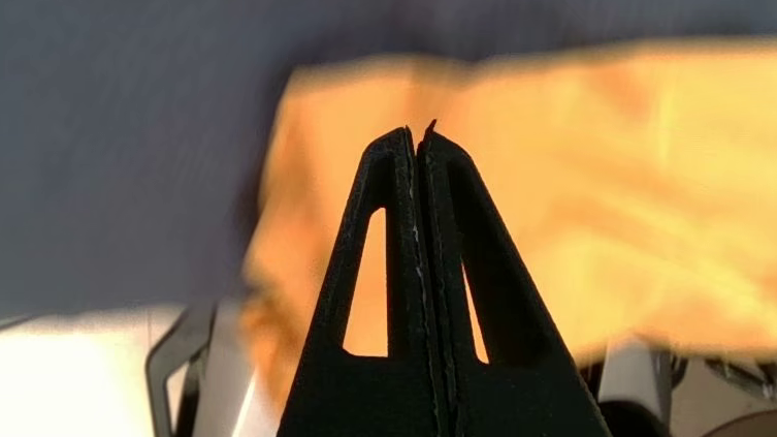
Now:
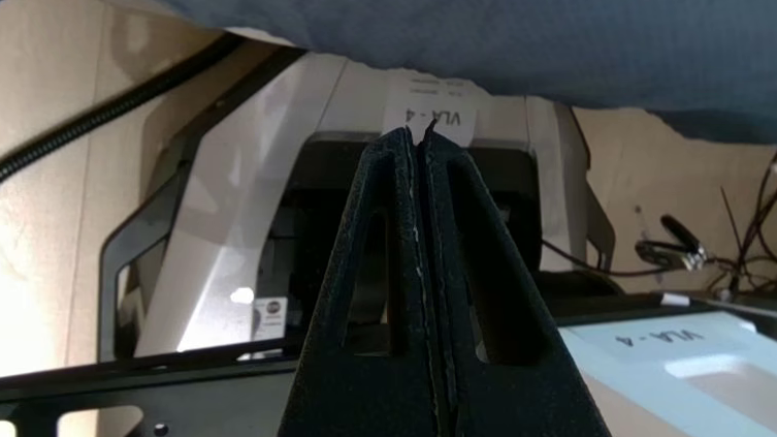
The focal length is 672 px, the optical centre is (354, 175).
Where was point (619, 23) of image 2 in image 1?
hidden
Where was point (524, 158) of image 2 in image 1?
hidden
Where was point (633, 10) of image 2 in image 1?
hidden
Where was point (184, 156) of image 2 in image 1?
hidden
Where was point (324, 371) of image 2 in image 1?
on the gripper
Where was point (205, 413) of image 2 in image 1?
out of view
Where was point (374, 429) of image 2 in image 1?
on the gripper
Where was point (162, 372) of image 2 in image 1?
out of view
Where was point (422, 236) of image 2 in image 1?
on the gripper
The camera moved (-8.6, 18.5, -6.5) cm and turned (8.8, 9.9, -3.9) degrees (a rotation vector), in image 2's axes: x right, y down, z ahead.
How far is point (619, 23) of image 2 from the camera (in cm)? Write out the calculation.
Same point in image 1: hidden, so can't triangulate
Depth ≈ 36.4 cm
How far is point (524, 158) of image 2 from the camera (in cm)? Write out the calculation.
Same point in image 1: hidden, so can't triangulate
Depth ≈ 75.7 cm
